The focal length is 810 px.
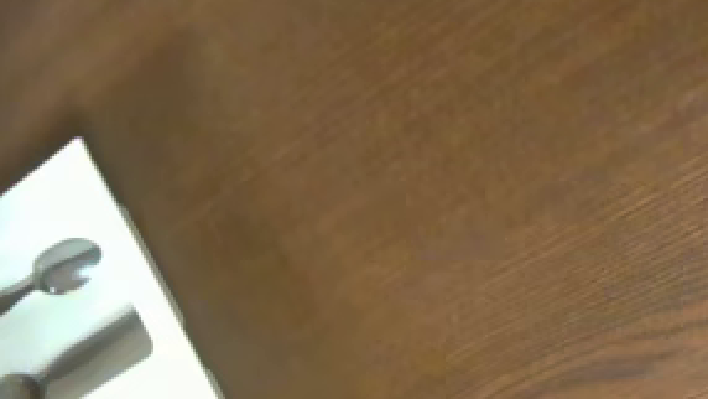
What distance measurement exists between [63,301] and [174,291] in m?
0.07

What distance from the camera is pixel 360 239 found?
41.5cm

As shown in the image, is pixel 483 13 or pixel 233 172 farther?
pixel 233 172

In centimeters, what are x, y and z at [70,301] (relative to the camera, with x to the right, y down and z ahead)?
(-16.5, 5.9, 47.5)

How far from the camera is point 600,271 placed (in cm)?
37.6

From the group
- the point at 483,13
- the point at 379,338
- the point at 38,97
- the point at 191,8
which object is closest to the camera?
the point at 483,13

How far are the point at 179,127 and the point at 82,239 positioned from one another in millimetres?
87

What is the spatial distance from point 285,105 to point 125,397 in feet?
0.63

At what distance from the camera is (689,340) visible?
0.36m

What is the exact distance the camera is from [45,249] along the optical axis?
1.542ft

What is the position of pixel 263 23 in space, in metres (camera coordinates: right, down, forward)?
(-0.048, -0.095, 0.428)

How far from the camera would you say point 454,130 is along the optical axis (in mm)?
396

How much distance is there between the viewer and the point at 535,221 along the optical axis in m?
0.38

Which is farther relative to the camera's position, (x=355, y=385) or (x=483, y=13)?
(x=355, y=385)

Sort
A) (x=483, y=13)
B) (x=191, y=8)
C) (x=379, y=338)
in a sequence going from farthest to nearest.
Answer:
(x=191, y=8)
(x=379, y=338)
(x=483, y=13)

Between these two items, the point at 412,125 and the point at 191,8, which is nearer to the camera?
the point at 412,125

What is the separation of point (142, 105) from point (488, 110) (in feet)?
0.65

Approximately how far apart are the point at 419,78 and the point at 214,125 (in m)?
0.12

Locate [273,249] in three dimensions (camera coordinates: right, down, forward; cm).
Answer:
(-4.2, 2.6, 43.2)

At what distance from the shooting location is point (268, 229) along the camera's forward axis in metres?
0.43

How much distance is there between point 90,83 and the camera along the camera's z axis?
18.41 inches

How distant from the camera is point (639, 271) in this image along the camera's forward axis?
14.56 inches

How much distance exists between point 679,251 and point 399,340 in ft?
0.46
